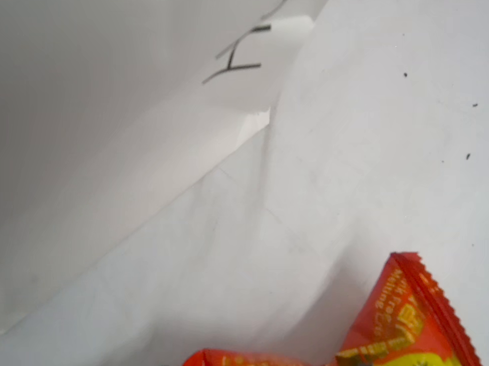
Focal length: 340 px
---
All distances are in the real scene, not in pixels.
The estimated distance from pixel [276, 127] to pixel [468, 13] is 15.3 centimetres.
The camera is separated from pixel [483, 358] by 12.3 centimetres.
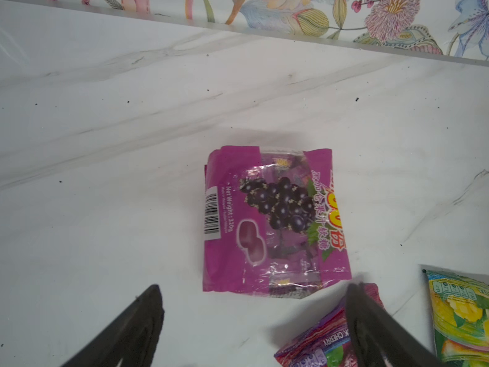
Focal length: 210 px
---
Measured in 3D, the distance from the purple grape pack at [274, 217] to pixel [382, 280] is 16.8 centimetres.
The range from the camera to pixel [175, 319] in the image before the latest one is 10.5 centimetres.
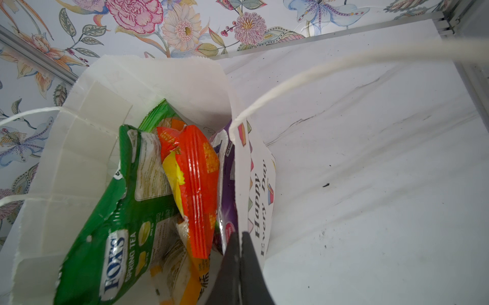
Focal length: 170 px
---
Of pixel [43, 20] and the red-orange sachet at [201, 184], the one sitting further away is pixel [43, 20].
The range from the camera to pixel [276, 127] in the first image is 13.4 centimetres.
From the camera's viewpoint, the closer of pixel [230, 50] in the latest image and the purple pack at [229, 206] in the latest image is the purple pack at [229, 206] in the latest image.
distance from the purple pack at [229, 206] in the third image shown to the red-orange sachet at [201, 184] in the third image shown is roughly 2.9 centimetres
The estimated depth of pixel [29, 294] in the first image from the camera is 9.9 centimetres.
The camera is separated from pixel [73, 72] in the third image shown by 66.0 centimetres.
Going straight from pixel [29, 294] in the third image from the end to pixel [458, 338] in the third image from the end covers 12.1 centimetres.
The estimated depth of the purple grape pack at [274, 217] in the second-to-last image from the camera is 19.7 centimetres.
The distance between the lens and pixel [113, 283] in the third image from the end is 10.5 centimetres.
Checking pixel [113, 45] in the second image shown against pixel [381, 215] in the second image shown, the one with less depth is pixel [381, 215] in the second image shown.
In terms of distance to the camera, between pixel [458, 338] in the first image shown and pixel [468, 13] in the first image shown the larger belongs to pixel [468, 13] in the first image shown.
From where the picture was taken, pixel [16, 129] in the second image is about 26.9 centimetres away.
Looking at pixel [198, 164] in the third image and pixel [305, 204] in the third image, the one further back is pixel [305, 204] in the third image.
